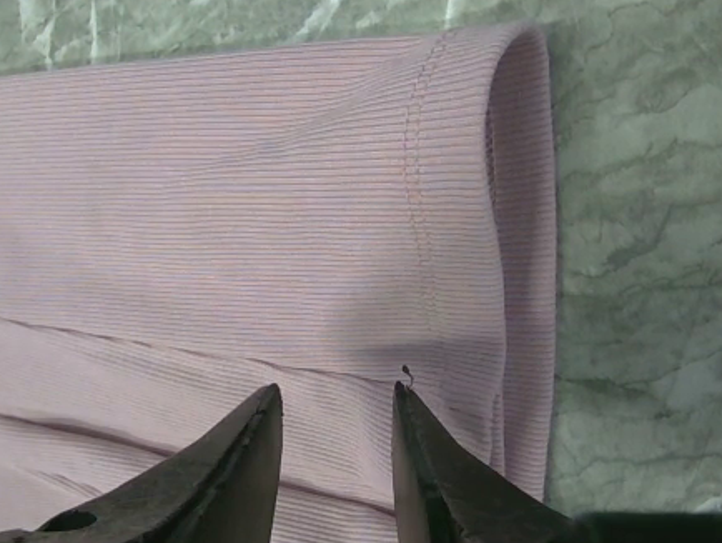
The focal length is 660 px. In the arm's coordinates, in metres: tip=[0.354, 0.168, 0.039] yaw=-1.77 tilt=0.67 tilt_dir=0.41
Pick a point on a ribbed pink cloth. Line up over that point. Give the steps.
Ribbed pink cloth: at (69, 262)
Spot straight below the gripper: (371, 368)
Offset right in the picture ≈ -0.101 m
Offset up in the picture ≈ 0.018 m
Picture right, in the arm's axes = (cos(yaw), sin(yaw)) = (cos(-1.77), sin(-1.77)) = (-0.198, -0.980)
Picture up, in the arm's axes = (-sin(yaw), cos(yaw)) = (0.980, -0.198)
Move = offset right × picture right + offset up × picture up = -0.101 × (-0.198, -0.980) + 0.018 × (0.980, -0.198) = (0.038, 0.095) m
Goal = tip + move = (0.354, 0.168) + (0.038, 0.095) = (0.392, 0.263) m
Distance to move = √(0.038² + 0.095²) = 0.102 m
Lined up before moving (within 0.02 m)? 0.102 ≥ 0.02, so no
